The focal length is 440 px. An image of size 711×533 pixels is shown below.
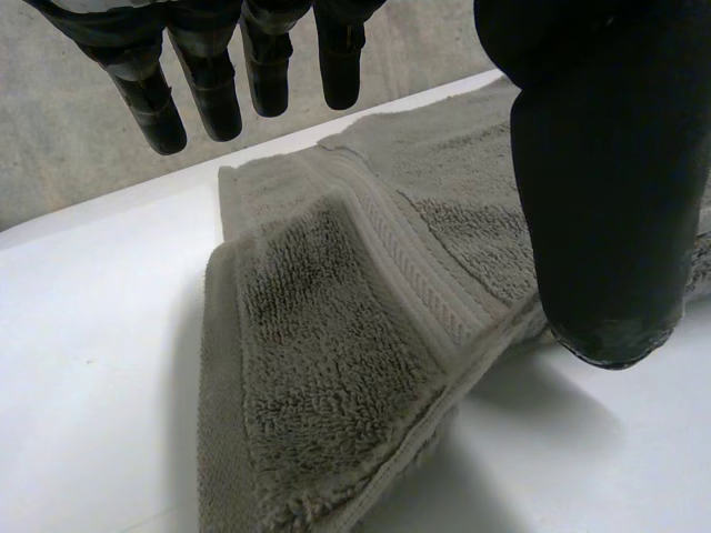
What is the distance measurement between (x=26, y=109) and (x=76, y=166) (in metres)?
0.077

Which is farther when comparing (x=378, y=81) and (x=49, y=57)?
(x=378, y=81)

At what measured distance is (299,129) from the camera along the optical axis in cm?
61.0

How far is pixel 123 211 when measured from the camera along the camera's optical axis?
0.453 meters

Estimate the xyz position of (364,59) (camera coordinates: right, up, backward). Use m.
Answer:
(0.012, 0.293, -0.602)

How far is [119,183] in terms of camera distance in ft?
1.870

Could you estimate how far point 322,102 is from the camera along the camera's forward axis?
0.606 m

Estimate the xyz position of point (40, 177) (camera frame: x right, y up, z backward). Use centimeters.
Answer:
(-39.5, 11.7, -54.0)

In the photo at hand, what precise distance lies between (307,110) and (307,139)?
0.227 feet

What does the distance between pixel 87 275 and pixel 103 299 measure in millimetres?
57

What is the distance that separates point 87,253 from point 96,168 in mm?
265

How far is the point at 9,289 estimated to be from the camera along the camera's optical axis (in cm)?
32.3

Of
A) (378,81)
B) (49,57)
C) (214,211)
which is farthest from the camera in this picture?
(378,81)

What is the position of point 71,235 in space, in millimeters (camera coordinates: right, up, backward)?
(-271, 33, -412)

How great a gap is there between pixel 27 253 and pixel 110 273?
170 millimetres

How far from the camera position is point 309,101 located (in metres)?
0.602

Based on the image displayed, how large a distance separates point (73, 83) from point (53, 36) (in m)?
0.050

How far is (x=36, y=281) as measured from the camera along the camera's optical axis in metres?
0.323

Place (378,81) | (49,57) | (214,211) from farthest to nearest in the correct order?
1. (378,81)
2. (49,57)
3. (214,211)

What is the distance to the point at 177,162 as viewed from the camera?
580mm

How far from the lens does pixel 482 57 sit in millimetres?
650

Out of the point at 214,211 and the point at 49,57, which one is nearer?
the point at 214,211
